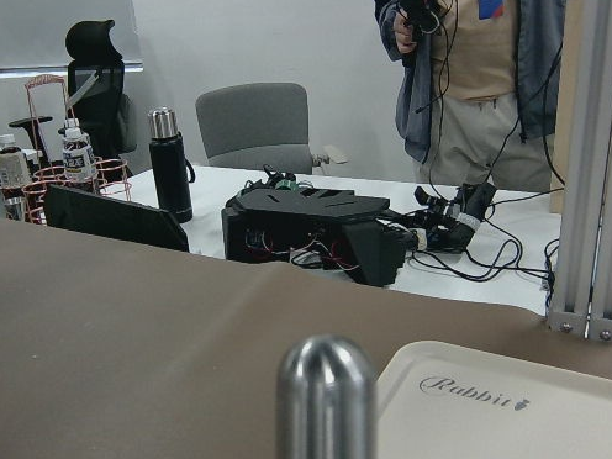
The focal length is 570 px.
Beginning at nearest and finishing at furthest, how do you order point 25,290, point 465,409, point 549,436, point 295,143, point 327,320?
point 549,436 → point 465,409 → point 327,320 → point 25,290 → point 295,143

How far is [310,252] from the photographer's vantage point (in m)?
0.972

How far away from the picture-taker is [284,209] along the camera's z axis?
885mm

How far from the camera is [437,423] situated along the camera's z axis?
46.4 cm

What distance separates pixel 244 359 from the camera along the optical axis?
1.847 ft

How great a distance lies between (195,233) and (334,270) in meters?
0.343

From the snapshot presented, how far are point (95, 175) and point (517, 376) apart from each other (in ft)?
3.245

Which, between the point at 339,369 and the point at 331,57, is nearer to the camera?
the point at 339,369

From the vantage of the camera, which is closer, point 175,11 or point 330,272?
point 330,272

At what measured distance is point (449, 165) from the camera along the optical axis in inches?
64.34

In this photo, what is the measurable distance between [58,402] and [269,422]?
0.201 metres

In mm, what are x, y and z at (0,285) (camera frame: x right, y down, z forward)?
(-416, 77, 757)

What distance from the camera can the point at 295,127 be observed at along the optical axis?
2268mm

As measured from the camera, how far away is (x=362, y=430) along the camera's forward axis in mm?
111

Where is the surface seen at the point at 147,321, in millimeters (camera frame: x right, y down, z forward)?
(-181, 105, 645)

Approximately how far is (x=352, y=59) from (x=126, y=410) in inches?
89.49

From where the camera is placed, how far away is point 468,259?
3.206 ft

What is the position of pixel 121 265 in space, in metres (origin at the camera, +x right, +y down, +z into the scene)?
(-0.259, 0.051, 0.790)

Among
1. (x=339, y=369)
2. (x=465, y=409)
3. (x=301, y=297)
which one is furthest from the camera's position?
(x=301, y=297)

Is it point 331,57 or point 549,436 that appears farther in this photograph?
point 331,57

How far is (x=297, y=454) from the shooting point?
11.0 centimetres

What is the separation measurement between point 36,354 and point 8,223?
1.611ft

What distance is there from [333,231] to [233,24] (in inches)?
84.74
